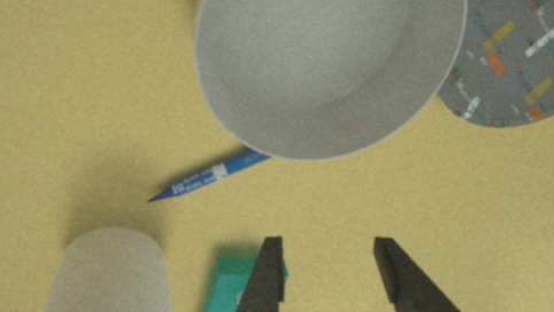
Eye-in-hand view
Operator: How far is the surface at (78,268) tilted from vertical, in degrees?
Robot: 5
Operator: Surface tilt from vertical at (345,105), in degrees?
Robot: 7
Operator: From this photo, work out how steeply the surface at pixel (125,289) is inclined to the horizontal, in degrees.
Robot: 88
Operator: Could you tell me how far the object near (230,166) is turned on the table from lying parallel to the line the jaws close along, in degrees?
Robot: 21
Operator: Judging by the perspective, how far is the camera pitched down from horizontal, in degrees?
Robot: 51
